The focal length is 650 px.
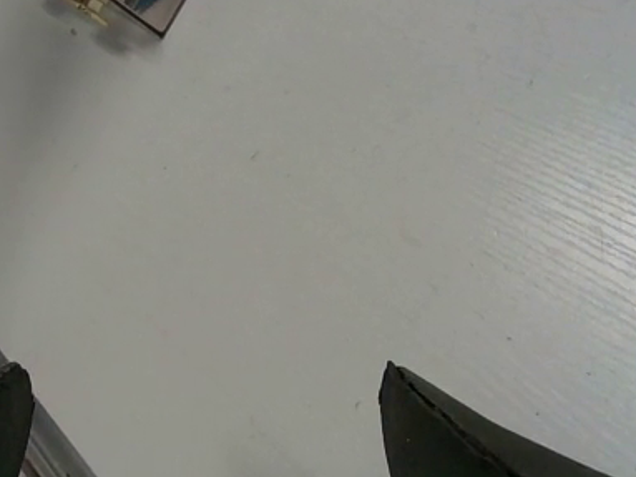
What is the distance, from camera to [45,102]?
0.457m

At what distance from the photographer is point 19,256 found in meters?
0.432

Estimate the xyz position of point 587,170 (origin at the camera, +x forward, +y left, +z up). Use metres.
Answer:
(0.280, -0.107, 0.026)

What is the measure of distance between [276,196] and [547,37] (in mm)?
142

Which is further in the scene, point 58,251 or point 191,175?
point 58,251

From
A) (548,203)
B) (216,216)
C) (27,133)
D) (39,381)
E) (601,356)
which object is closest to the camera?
(601,356)

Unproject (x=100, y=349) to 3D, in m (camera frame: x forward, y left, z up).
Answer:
(0.376, 0.131, -0.067)

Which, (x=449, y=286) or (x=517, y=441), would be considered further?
(x=449, y=286)

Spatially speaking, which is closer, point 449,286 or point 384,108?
point 449,286

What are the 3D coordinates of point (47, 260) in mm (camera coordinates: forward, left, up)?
(417, 181, -14)

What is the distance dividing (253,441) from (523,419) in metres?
0.127

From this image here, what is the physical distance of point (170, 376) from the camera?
347mm

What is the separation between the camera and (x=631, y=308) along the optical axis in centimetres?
25.8

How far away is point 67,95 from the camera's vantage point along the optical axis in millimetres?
447

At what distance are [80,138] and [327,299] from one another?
8.73 inches

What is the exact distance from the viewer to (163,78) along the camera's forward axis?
406 mm

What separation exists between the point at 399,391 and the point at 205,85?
0.292 m

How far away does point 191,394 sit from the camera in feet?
1.109

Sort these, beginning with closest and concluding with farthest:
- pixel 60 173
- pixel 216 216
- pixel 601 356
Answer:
1. pixel 601 356
2. pixel 216 216
3. pixel 60 173

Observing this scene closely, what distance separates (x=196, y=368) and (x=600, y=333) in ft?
0.632

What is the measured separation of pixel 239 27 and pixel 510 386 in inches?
9.78

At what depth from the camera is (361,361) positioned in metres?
0.300

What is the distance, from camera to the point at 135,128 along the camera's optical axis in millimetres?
407
